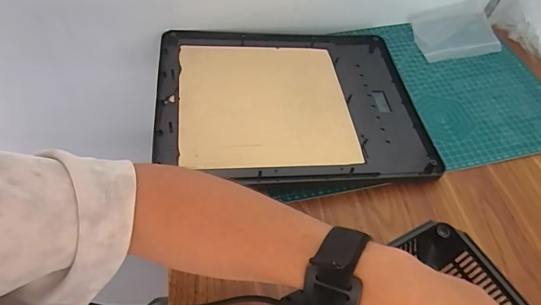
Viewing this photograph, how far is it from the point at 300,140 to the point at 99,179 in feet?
0.872

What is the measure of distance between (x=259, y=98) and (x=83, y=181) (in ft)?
0.965

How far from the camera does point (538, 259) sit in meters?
0.432

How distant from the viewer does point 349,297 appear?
0.798 feet

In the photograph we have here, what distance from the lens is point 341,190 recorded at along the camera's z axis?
0.476m

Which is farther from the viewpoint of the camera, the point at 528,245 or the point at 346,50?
the point at 346,50

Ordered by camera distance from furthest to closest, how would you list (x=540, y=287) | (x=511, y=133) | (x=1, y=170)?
(x=511, y=133), (x=540, y=287), (x=1, y=170)

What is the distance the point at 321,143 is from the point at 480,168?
20.6 cm

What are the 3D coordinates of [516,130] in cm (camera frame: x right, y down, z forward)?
(33.8, -3.1, 54.3)

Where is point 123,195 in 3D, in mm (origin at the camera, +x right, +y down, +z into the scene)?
(-105, 31, 281)

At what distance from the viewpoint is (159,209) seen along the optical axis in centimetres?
27.6

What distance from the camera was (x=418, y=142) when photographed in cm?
52.2

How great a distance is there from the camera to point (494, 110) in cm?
56.4

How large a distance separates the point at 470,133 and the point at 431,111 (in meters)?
0.060

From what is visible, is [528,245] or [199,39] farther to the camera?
[199,39]

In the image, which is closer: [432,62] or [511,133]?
[511,133]

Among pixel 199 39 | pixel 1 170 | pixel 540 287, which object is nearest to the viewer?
pixel 1 170

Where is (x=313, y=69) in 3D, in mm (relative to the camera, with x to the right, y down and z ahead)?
(64, -123, 582)

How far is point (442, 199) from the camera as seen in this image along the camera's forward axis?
0.476 meters

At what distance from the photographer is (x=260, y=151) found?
47.8 centimetres

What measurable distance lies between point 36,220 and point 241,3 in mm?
408

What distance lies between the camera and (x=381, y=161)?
48.9 cm

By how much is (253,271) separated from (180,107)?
11.55 inches
